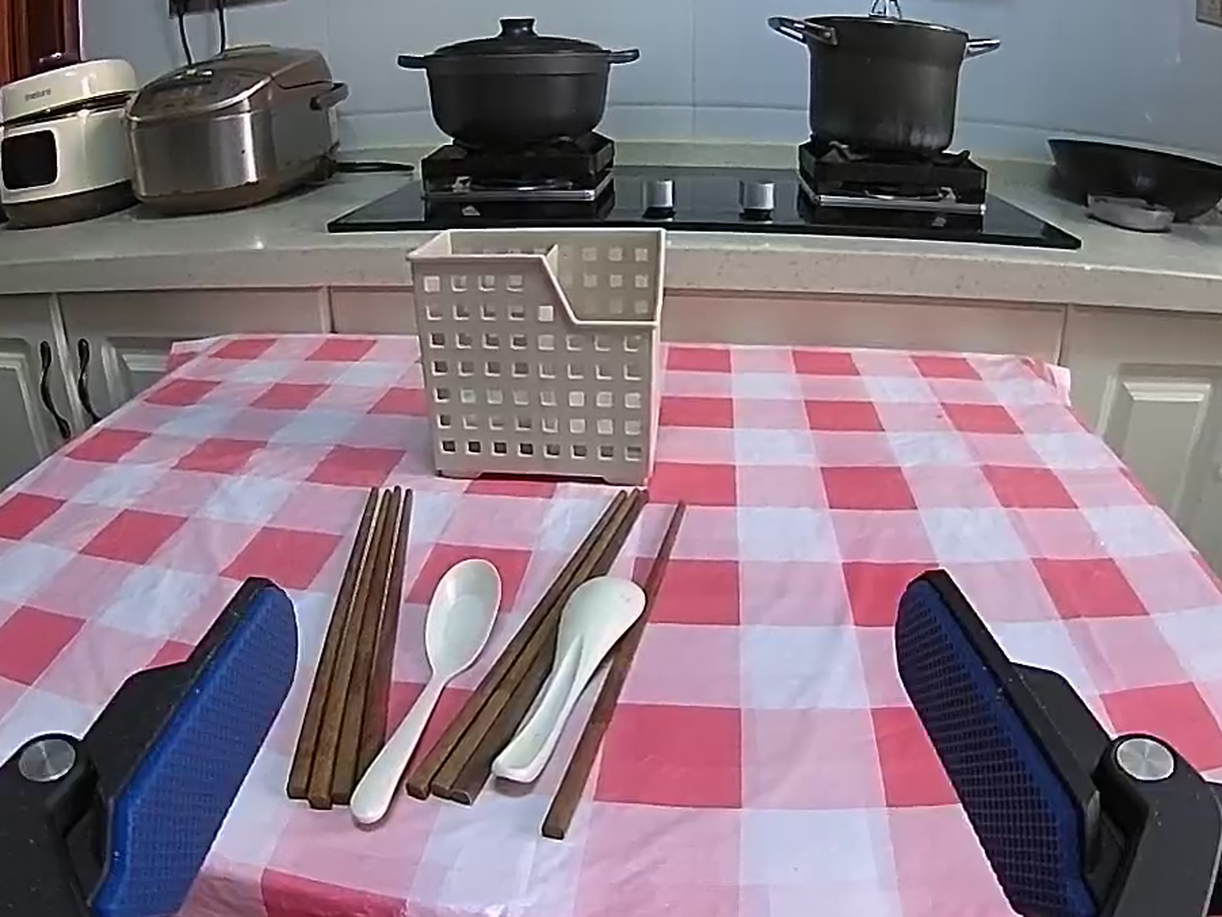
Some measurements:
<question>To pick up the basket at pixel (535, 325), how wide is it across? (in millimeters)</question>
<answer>143 mm</answer>
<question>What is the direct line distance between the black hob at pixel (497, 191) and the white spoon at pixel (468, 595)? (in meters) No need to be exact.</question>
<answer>0.65 m</answer>
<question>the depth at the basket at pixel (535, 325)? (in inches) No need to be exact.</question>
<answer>19 in</answer>
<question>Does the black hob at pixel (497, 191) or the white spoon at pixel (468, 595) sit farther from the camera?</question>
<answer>the black hob</answer>
